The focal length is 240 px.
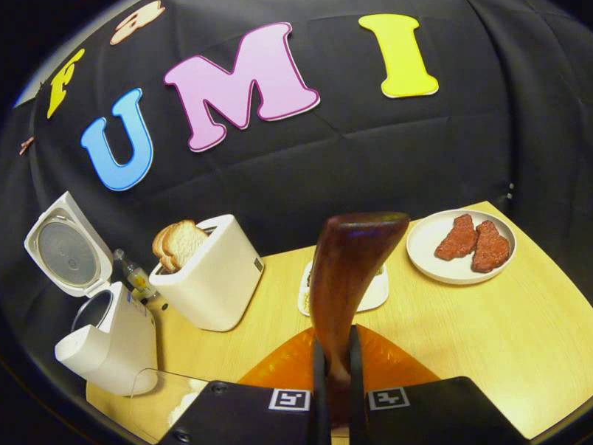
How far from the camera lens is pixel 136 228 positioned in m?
0.709

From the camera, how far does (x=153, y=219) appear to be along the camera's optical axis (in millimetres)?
688

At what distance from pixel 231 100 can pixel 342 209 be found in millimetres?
424

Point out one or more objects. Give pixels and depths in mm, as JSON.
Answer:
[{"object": "wooden spoon", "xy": [344, 283], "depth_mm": 80}]

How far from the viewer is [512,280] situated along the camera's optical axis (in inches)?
9.13

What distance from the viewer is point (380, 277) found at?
363mm

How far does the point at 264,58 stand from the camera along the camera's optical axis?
1.396 feet

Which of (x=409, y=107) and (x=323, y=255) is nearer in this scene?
(x=323, y=255)

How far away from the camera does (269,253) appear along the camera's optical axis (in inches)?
27.41

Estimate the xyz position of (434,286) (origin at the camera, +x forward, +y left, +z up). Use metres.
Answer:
(0.305, -0.206, -0.114)

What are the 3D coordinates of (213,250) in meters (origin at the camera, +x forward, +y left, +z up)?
(0.394, 0.146, -0.054)

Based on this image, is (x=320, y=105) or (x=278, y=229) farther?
(x=278, y=229)

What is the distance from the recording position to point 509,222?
1.044 feet

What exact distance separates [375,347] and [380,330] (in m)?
0.217

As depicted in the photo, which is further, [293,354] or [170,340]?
[170,340]

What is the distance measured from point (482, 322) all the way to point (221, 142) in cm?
66.2

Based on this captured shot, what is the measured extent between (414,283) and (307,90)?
0.498 metres

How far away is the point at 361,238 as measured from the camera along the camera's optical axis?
0.235 ft
